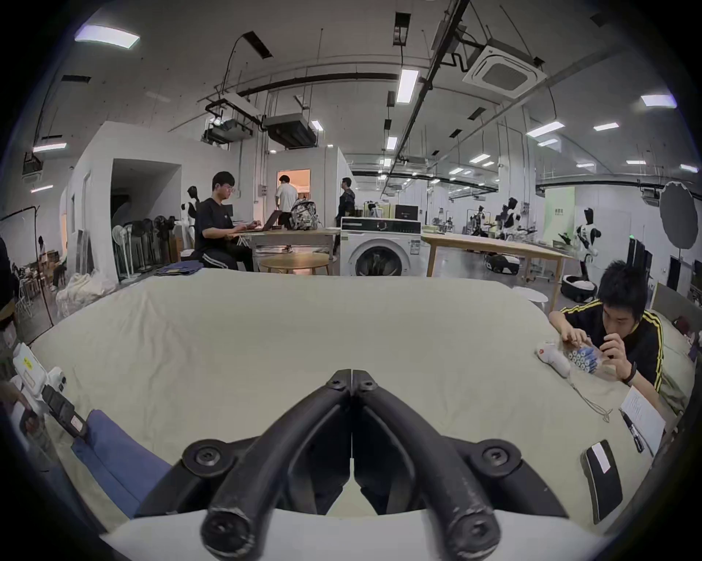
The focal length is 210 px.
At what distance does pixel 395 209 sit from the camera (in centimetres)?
768.0

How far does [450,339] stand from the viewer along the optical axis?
492 millimetres

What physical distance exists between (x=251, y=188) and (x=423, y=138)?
722.1cm

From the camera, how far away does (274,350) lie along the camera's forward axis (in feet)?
1.445

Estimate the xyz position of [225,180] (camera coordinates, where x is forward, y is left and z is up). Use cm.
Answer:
(153.0, 114.6, 90.7)

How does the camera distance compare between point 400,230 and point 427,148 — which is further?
point 427,148

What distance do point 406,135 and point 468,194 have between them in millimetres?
3421

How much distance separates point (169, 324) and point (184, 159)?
5.460 m

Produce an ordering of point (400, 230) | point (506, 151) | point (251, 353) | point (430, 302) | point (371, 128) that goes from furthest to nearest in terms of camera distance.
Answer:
1. point (371, 128)
2. point (506, 151)
3. point (400, 230)
4. point (430, 302)
5. point (251, 353)

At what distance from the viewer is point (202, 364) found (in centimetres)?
35.5

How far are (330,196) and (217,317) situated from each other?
20.347 ft

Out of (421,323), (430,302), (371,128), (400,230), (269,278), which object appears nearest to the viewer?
(421,323)

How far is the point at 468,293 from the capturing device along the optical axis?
0.811 metres

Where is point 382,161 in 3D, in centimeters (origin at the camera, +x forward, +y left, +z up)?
(766.6, -130.0, 495.2)

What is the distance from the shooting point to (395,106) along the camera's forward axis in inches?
222.54

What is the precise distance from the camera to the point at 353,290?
2.714 feet

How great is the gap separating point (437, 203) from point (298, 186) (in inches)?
208.08

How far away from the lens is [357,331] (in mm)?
537

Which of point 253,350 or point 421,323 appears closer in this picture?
point 253,350

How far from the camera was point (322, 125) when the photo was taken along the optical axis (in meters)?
6.928

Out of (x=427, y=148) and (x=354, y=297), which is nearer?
(x=354, y=297)

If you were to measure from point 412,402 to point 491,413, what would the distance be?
148 mm

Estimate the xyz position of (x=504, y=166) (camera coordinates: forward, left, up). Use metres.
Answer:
(4.677, -4.807, 3.572)
